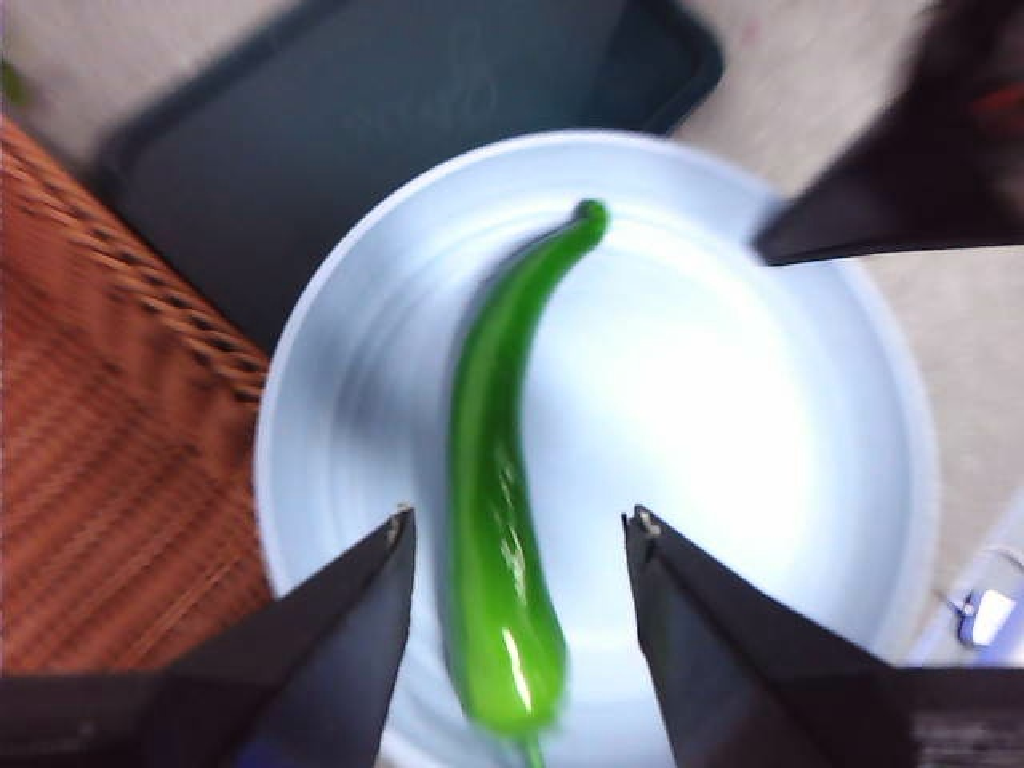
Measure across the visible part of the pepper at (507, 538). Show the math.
True size: about 14.5 cm
Opposite edges: (490, 731), (535, 242)
Size in the image = sqrt((535 - 490)^2 + (731 - 242)^2) = 491 px
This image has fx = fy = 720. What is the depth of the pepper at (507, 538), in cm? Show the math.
Depth = focal length * true size / size in the image = 720 * 14.5 / 491 = 21.3 cm
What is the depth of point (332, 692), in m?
0.09
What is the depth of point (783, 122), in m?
0.37
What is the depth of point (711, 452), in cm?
23.9
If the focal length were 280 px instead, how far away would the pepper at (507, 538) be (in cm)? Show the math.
Depth = focal length * true size / size in the image = 280 * 14.5 / 491 = 8.3 cm
